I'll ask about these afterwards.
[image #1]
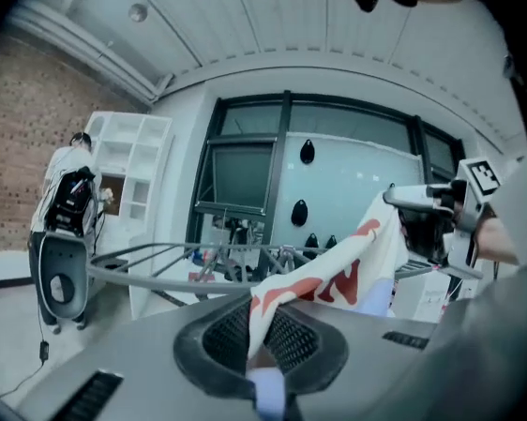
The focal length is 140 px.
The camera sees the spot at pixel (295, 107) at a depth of 5.2ft.
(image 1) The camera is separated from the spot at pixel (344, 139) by 4.4ft.
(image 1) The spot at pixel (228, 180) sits 5.6ft from the camera.
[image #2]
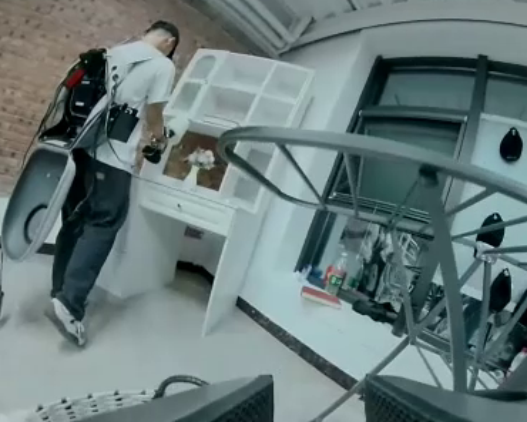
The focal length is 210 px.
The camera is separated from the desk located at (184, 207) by 3.8ft.
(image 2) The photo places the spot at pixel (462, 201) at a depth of 3.3ft.
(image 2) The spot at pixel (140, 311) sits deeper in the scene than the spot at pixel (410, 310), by 2.2ft.
